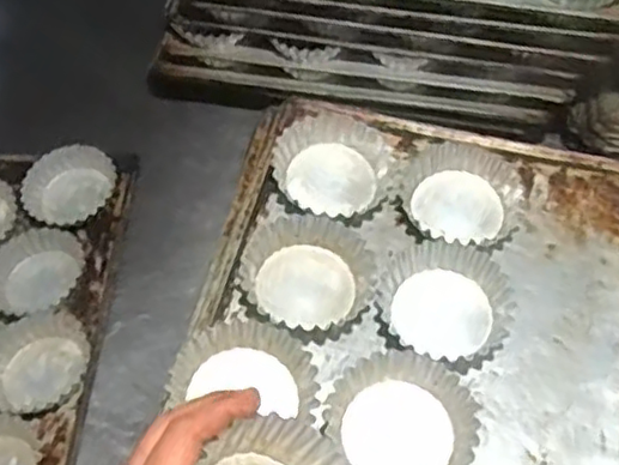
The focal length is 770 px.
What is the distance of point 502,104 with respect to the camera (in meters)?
0.862

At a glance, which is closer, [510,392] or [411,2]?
[510,392]

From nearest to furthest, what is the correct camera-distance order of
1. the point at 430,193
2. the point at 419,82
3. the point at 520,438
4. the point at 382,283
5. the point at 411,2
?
the point at 520,438, the point at 382,283, the point at 430,193, the point at 411,2, the point at 419,82

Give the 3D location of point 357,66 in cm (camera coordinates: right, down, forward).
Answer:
(5.3, -18.3, 85.2)

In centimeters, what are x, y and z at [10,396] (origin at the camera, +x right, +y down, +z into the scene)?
(-27.5, 15.0, 71.8)

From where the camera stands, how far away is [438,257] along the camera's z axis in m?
0.605

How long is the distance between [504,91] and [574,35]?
10.7cm

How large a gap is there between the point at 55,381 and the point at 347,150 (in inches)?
13.69

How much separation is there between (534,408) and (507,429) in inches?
1.07

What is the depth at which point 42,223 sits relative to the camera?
2.677 ft

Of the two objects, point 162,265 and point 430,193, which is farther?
point 162,265

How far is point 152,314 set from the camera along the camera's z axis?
30.69 inches

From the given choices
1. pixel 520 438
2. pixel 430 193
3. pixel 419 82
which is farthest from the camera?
pixel 419 82

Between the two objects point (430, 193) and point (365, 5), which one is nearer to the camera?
point (430, 193)

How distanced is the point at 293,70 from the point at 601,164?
35.6cm

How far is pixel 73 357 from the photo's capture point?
0.745 meters

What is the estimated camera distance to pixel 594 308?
59.1 centimetres

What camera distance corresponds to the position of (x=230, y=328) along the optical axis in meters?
0.552

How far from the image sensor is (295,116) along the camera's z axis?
689mm

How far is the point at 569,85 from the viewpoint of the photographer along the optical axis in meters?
0.824

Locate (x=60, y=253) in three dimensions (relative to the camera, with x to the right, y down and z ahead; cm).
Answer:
(-25.9, 2.2, 81.2)

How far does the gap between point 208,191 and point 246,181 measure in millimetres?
218

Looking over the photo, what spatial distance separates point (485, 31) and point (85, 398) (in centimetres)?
52.9
